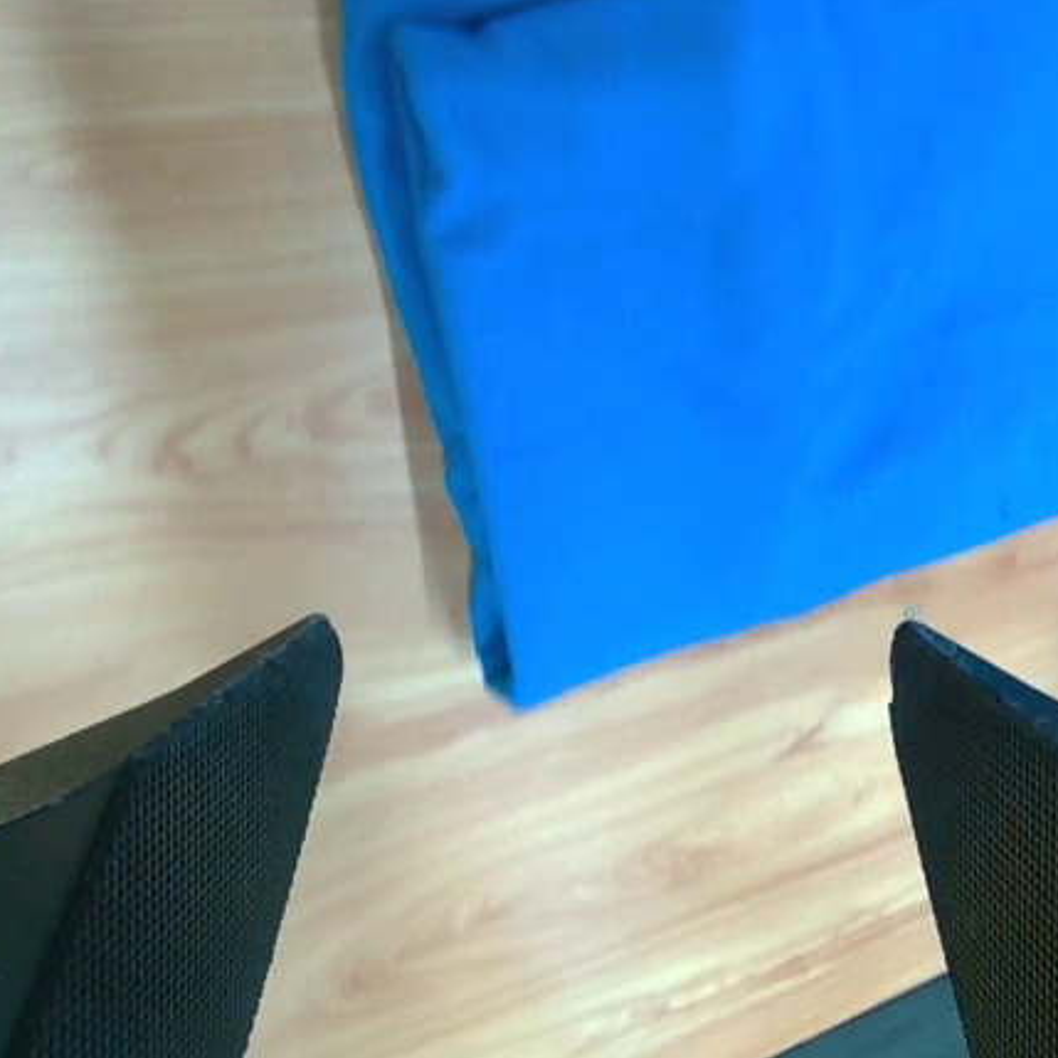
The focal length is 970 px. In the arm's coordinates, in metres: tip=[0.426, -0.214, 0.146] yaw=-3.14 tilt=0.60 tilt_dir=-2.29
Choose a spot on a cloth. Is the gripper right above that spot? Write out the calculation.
Cloth: at (785, 220)
Spot straight below the gripper: (414, 403)
Offset right in the image ~ 0.094 m
Offset up in the image ~ 0.046 m
Image right, in the arm's axes = (cos(yaw), sin(yaw)) = (cos(-3.14), sin(-3.14)) = (-1.000, -0.002)
Image up, in the arm's axes = (-sin(yaw), cos(yaw)) = (0.002, -1.000)
Move = offset right * image right + offset up * image up = 0.094 * (-1.000, -0.002) + 0.046 * (0.002, -1.000) = (-0.094, -0.046) m
Target = tip + move = (0.426, -0.214) + (-0.094, -0.046) = (0.332, -0.260) m
Distance to move = sqrt((-0.094)**2 + (-0.046)**2) = 0.105 m
Lined up (within 0.02 m)? 0.105 >= 0.02, so no
